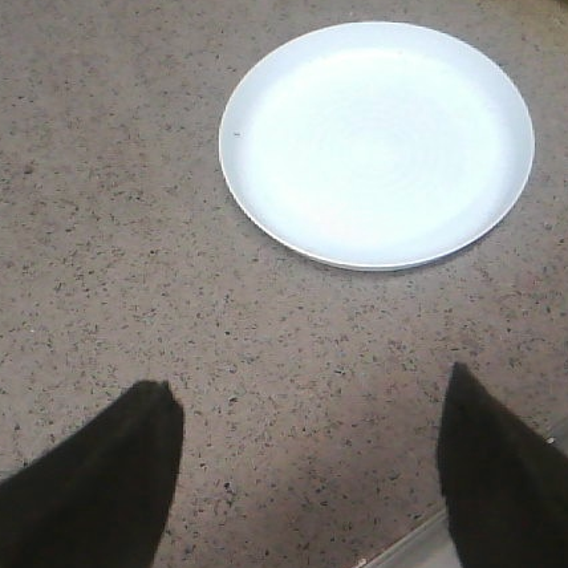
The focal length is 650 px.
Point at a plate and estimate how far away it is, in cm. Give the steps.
Location: (376, 140)
Endpoints: (219, 145), (532, 145)
Size in pixels = 532 − 219 = 313 px
Actual size ≈ 18.2 cm
Distance = focal length × actual size / size in pixels = 650 × 18.2 / 313 = 37.8 cm
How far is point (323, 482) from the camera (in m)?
0.31
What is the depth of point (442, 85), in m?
0.41
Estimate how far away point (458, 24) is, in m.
0.45
